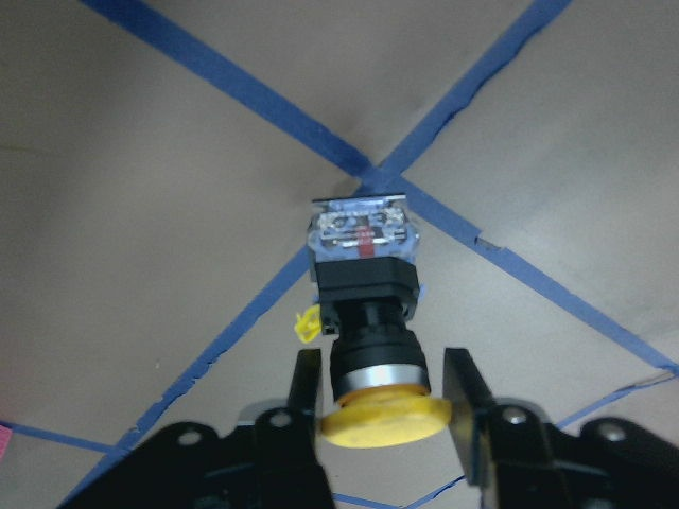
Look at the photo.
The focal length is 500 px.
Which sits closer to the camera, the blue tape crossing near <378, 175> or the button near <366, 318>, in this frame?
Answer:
I'd say the button.
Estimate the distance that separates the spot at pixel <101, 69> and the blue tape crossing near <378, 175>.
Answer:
About 9.8 centimetres.
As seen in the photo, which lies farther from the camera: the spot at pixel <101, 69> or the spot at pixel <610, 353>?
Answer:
The spot at pixel <610, 353>, it's more distant.
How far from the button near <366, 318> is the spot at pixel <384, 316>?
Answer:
About 0.6 centimetres apart.
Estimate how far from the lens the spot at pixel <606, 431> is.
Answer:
I'd estimate 10.2 centimetres.
